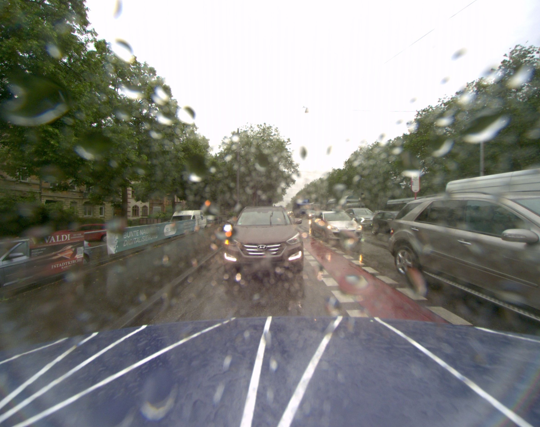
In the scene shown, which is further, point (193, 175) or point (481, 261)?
point (193, 175)

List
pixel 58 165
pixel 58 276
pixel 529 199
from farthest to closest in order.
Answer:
pixel 58 165 > pixel 529 199 > pixel 58 276

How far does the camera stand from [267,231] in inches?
209

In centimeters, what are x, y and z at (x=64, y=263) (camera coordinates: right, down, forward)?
(-458, 111, 465)

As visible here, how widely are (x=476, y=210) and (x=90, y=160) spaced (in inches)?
469

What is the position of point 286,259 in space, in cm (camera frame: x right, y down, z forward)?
(35, 96, 434)

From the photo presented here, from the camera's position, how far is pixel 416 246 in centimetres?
407

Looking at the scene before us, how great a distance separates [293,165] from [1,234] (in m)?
39.2

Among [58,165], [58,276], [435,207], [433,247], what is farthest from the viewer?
[58,165]

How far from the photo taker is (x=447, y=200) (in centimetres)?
709

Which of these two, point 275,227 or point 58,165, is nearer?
point 275,227

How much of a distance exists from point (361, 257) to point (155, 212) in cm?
4857

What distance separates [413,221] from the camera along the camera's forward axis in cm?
435

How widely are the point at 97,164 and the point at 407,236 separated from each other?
13.2 m

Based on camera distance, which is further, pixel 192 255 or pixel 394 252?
pixel 192 255

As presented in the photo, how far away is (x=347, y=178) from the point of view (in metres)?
62.4

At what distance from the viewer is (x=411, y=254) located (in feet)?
14.1

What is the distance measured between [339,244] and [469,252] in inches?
261

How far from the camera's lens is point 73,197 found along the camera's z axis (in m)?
28.2

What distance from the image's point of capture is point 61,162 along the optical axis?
7901mm

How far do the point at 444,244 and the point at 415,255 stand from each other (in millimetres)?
704

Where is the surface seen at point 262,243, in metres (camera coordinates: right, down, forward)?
(-0.16, 0.63, 4.47)

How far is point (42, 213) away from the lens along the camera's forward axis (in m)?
17.8
